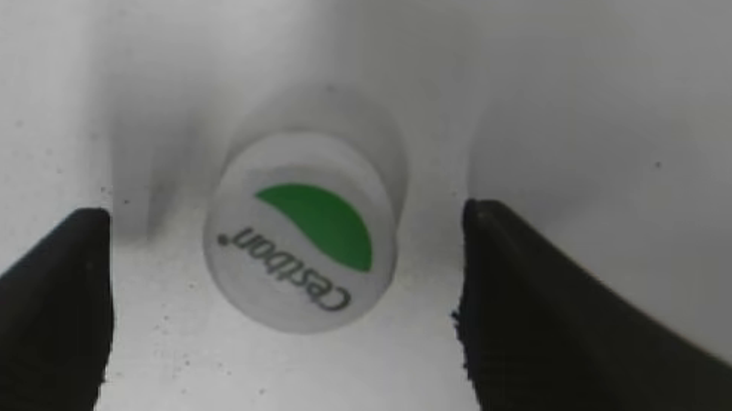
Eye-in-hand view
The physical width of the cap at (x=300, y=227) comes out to 1.1 in.
